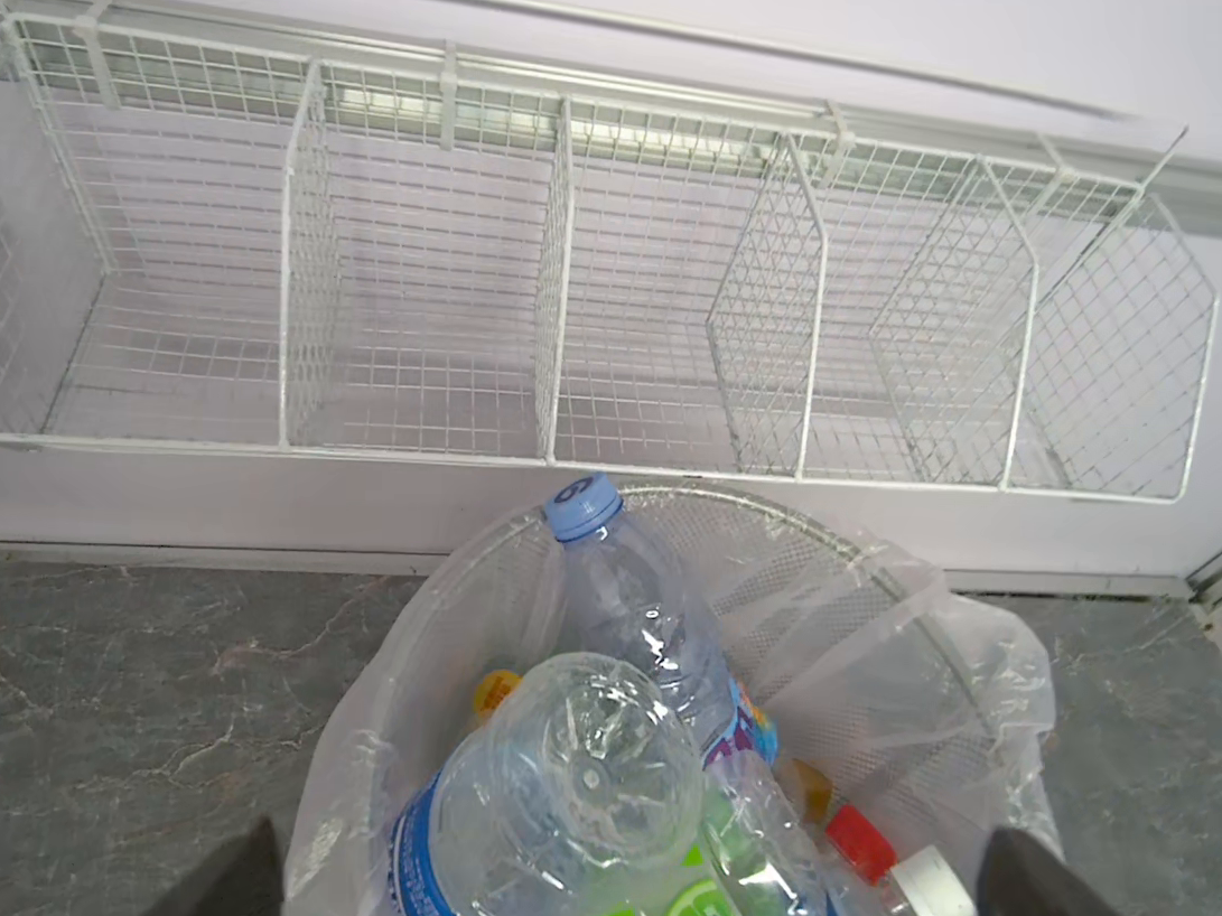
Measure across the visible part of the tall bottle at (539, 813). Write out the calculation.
Real size ≈ 6.6 cm
Opposite edges: (487, 725), (598, 911)
Size in pixels = sqrt((598 - 487)^2 + (911 - 725)^2) = 217 px
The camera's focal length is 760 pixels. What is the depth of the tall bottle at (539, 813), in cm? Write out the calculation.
Distance from the camera = focal length * real size / size in pixels = 760 * 6.6 / 217 = 23.1 cm
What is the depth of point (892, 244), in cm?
46.4
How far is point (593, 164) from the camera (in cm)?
40.8
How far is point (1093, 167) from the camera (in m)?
0.417
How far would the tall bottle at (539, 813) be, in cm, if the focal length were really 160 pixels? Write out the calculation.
Distance from the camera = focal length * real size / size in pixels = 160 * 6.6 / 217 = 4.9 cm
